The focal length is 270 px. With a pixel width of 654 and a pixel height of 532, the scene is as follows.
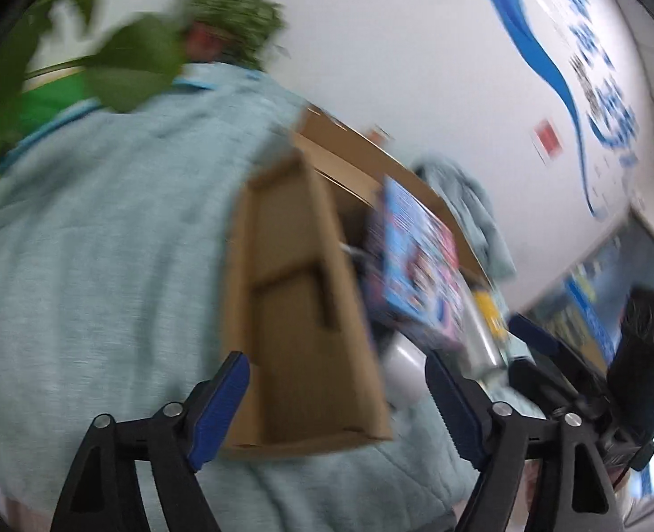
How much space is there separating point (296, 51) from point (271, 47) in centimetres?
10.4

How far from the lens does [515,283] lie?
6.617 feet

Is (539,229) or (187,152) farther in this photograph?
(539,229)

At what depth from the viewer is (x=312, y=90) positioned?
3.221 ft

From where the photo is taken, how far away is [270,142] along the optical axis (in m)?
0.437

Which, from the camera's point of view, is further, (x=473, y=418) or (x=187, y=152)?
(x=187, y=152)

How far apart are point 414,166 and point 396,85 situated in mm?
427

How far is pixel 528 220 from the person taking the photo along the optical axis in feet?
5.076

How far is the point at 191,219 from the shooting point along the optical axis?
22.3 centimetres

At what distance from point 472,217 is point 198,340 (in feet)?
3.003

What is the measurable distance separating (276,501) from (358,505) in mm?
76

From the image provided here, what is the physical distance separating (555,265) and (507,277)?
184.9 centimetres

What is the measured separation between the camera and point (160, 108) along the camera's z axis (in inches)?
11.20

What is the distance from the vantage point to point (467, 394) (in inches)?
2.87

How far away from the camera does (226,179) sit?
28.5cm

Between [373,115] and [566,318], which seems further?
[566,318]

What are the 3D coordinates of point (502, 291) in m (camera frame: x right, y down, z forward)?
(1.551, 0.212, 2.066)

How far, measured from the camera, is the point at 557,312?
205.2cm

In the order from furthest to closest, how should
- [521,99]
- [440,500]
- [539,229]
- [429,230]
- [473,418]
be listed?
1. [539,229]
2. [521,99]
3. [429,230]
4. [440,500]
5. [473,418]

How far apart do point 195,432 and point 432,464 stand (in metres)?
0.287

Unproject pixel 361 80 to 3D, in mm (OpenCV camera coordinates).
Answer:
(137, -787, 962)

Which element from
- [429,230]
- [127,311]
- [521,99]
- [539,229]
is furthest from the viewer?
[539,229]

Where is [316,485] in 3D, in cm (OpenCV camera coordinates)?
(-0.9, 16.2, 15.6)
